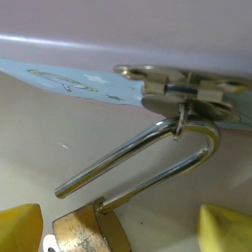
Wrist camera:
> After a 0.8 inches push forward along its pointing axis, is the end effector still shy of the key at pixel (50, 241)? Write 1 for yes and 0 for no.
0
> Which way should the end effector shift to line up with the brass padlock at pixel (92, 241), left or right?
left
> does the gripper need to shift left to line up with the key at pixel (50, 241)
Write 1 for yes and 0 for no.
1
